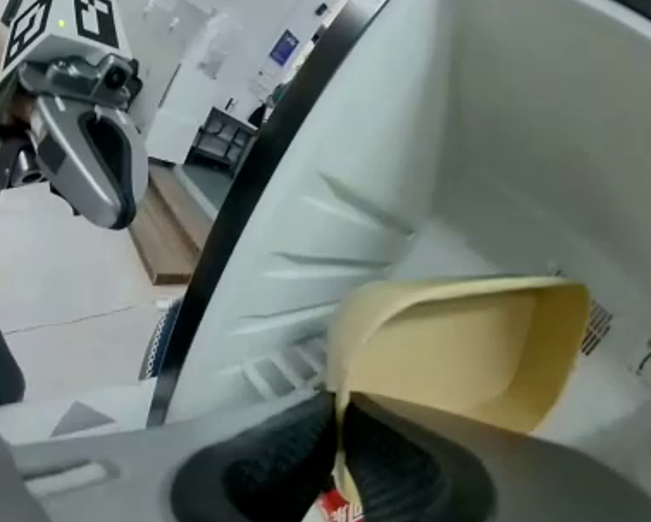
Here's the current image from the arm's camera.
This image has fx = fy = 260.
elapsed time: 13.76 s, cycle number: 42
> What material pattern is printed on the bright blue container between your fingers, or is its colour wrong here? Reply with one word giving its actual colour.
Yellow
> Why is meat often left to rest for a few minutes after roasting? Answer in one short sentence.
Resting helps the meat keep more of its juices when it is cut.
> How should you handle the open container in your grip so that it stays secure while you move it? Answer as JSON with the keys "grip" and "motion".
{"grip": "keep a firm but gentle pinch on the wall so it does not slip or bend", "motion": "move slowly and keep the rim clear of nearby surfaces"}
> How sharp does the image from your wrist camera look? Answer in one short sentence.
The image is a little soft, with fine details blurred.
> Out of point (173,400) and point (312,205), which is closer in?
Point (312,205)
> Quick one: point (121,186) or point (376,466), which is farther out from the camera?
Point (121,186)
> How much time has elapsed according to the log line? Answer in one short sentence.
The elapsed time is 13.76 s.
